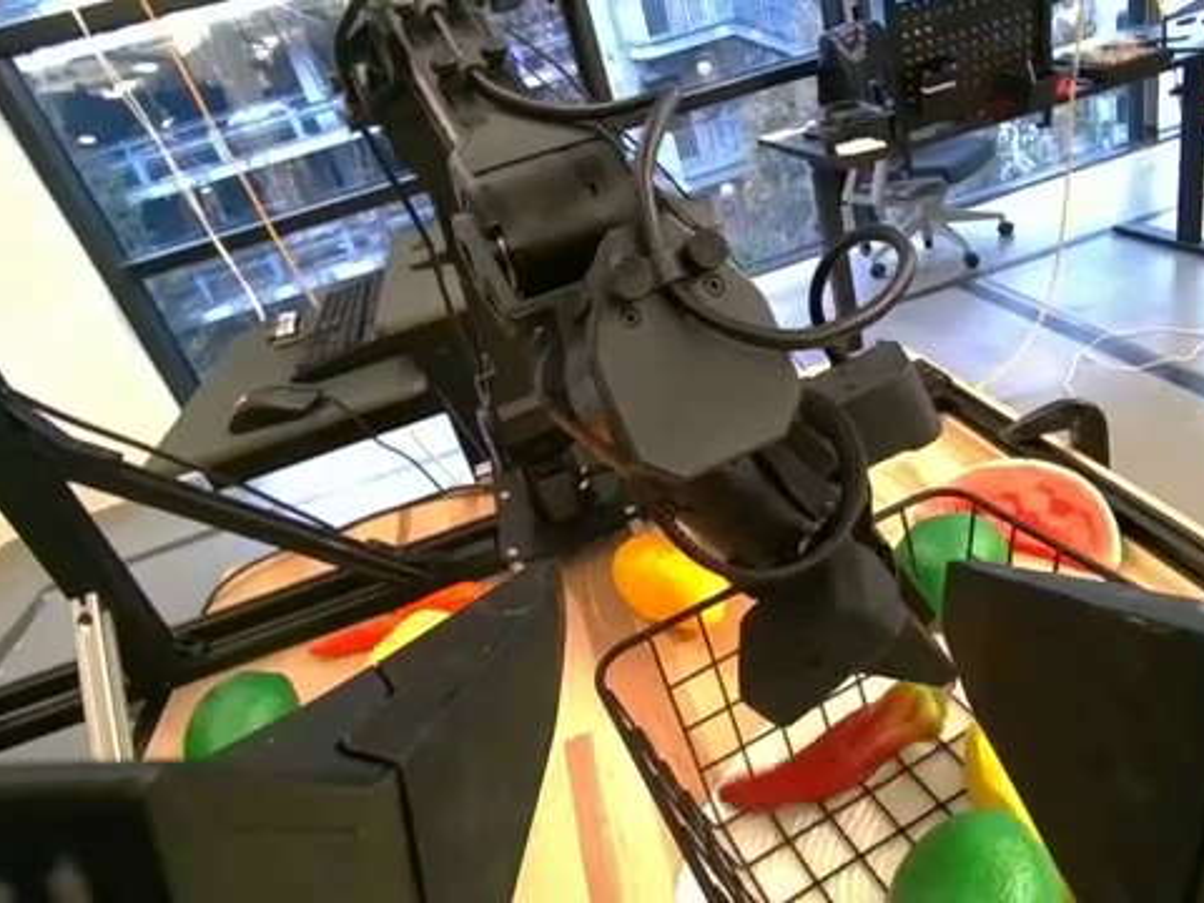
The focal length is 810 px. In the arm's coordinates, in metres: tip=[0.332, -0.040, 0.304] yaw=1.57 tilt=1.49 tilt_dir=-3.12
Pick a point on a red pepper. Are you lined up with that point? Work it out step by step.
Red pepper: pixel (839, 743)
Spot straight below the gripper: below the picture
Error right in the picture ≈ 0.005 m
Error up in the picture ≈ 0.234 m
Picture right, in the arm's axes = (cos(yaw), sin(yaw)) = (cos(1.57), sin(1.57)) = (0.001, 1.000)
Picture up, in the arm's axes = (-sin(yaw), cos(yaw)) = (-1.000, 0.001)
Move = error right × picture right + error up × picture up = 0.005 × (0.001, 1.000) + 0.234 × (-1.000, 0.001) = (-0.234, 0.005) m
New position = tip + move = (0.332, -0.040) + (-0.234, 0.005) = (0.098, -0.035) m
Distance to move = √((-0.234)² + 0.005²) = 0.234 m
Lined up (within 0.02 m)? 0.234 ≥ 0.02, so no
